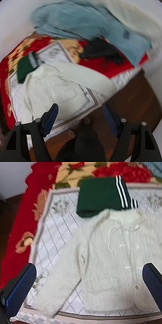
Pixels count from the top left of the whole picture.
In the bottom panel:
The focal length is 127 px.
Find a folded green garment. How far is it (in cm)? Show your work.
Position in the image: (98, 199)
Opposite edges: (78, 199), (127, 189)
Size in the image = √((127 - 78)² + (199 - 189)²) = 50 px
Actual size ≈ 28.8 cm
Depth = focal length × actual size / size in the image = 127 × 28.8 / 50 = 73.2 cm
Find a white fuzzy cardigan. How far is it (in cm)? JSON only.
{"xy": [121, 256], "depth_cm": 58.1}
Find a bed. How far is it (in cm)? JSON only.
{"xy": [16, 235], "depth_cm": 73.4}
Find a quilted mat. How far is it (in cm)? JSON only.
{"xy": [58, 226], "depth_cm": 73.3}
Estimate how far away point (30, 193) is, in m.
0.93
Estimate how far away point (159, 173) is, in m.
0.78
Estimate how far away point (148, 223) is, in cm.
63.5
